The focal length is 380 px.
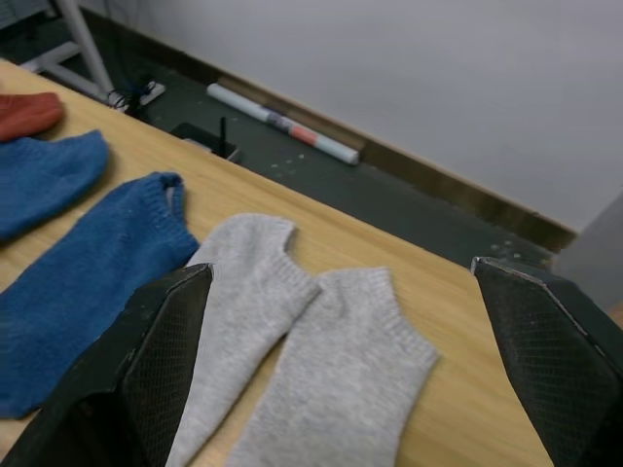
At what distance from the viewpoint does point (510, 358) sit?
0.279 feet

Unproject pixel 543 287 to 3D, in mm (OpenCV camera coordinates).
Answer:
(45, 10, 73)

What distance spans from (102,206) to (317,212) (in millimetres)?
170

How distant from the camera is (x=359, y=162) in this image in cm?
110.3

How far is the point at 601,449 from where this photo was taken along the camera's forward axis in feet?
0.20

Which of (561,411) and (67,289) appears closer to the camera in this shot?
(561,411)

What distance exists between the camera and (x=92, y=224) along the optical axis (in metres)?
0.28

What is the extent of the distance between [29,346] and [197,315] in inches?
7.70

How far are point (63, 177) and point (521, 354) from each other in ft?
1.17

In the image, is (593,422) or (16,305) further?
(16,305)

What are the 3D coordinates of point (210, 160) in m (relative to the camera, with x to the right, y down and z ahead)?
(-0.094, -0.072, 0.347)

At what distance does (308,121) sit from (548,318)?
1.11 meters

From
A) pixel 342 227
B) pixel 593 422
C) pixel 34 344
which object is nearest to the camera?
pixel 593 422

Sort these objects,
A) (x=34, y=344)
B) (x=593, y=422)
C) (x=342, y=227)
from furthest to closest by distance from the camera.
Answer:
(x=342, y=227) > (x=34, y=344) > (x=593, y=422)

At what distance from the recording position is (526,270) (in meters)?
0.08

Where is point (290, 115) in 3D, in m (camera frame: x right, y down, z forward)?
(-0.066, -0.368, 1.132)

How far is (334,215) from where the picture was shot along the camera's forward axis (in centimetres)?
31.2

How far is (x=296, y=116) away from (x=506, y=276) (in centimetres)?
110.7

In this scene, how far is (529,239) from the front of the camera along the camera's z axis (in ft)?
3.33

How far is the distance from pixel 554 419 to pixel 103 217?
0.30m

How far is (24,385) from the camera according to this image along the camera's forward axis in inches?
8.25

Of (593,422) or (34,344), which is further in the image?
(34,344)

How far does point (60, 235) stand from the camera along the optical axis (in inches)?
11.38
